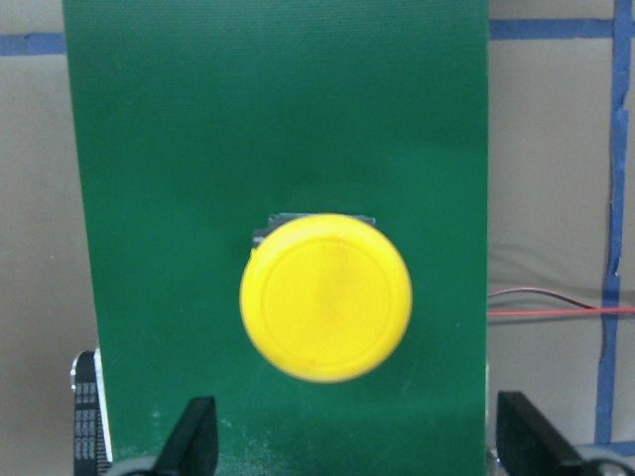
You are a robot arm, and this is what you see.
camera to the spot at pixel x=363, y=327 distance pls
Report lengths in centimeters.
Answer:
13.4 cm, roughly.
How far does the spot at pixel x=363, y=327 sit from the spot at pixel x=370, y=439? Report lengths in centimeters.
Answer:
I'd say 7.7 cm.
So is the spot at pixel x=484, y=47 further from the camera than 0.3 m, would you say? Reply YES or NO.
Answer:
NO.
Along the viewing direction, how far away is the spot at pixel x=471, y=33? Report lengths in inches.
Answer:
Looks like 6.5 in.
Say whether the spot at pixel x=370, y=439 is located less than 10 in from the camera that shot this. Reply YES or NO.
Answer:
YES.
